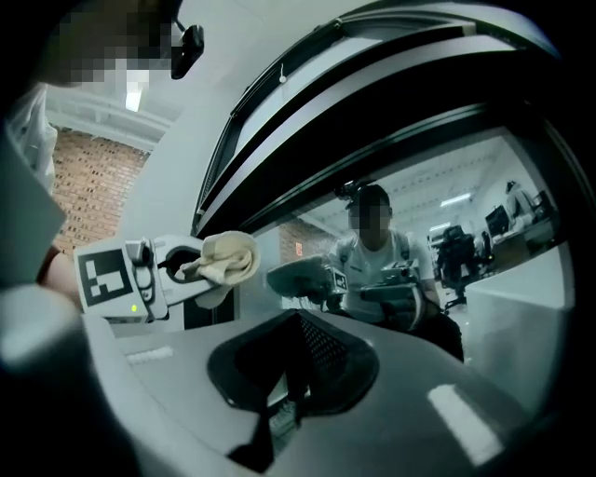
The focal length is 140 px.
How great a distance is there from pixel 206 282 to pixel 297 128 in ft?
0.777

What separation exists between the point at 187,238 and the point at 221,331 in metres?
0.187

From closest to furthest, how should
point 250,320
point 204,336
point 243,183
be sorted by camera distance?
point 204,336
point 250,320
point 243,183

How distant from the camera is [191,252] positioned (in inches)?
7.02

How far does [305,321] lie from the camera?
0.092 metres

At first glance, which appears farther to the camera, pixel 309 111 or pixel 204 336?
pixel 309 111

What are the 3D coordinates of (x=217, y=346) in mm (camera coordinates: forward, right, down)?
(47, -35, 46)

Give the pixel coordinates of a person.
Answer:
(377, 252)

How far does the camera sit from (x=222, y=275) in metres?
0.153

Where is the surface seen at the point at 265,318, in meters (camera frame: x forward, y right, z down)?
(0.084, -0.022, 0.053)

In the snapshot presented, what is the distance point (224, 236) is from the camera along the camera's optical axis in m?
0.158

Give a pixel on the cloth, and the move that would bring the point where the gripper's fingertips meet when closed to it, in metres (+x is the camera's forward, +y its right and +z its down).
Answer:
[225,258], offset (0.061, -0.086, -0.027)

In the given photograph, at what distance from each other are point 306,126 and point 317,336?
212mm

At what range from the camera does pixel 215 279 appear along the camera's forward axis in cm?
15.8

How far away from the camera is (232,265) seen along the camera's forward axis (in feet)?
0.545

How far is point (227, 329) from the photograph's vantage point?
0.207ft

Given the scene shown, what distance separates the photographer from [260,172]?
0.211m

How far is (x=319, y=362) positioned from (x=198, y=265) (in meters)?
0.180
